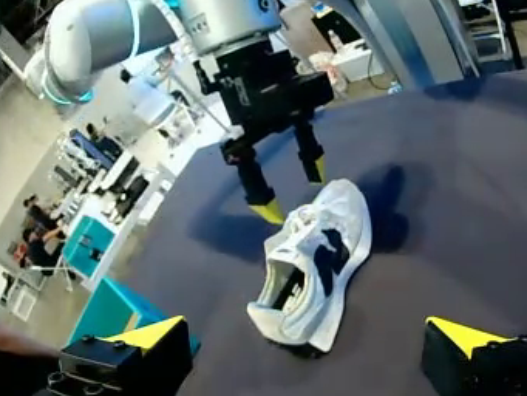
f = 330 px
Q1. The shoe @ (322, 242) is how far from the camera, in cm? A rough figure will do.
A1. 45 centimeters.

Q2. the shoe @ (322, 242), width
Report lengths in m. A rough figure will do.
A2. Approximately 0.13 meters.

